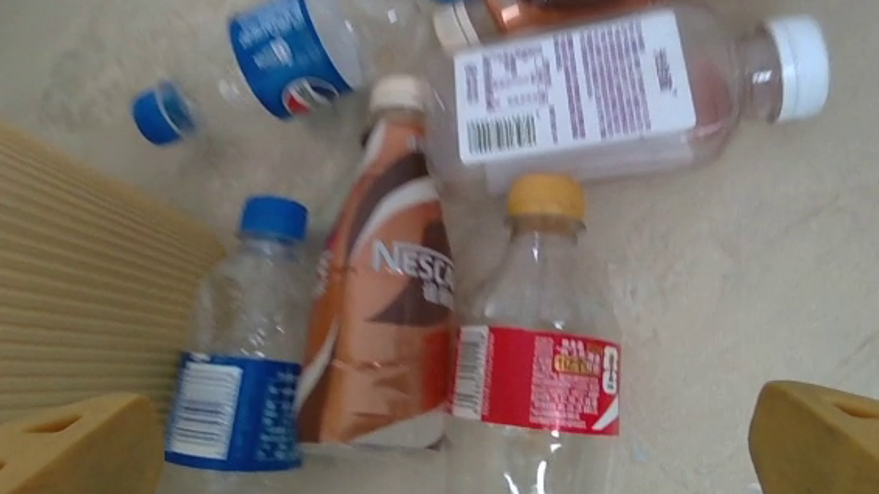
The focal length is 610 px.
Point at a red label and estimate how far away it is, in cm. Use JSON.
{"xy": [517, 376], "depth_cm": 19.7}
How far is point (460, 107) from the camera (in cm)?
25.6
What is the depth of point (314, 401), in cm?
21.4
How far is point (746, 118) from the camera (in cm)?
24.1
